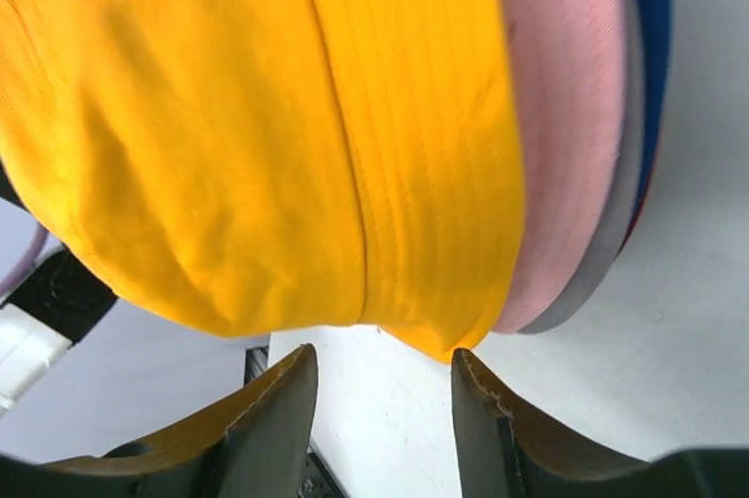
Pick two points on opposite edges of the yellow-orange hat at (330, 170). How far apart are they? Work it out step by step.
Actual size ≈ 14.0 cm
Opposite edges: (8, 170), (521, 170)
Apparent size = 521 - 8 = 513 px
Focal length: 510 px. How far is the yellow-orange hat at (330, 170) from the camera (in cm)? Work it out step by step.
Depth = focal length * actual size / apparent size = 510 * 14.0 / 513 = 13.9 cm
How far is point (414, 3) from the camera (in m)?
0.121
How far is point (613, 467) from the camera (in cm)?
6.5
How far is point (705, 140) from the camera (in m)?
0.236
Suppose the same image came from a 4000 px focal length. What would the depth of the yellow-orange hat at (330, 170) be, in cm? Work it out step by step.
Depth = focal length * actual size / apparent size = 4000 * 14.0 / 513 = 109.2 cm
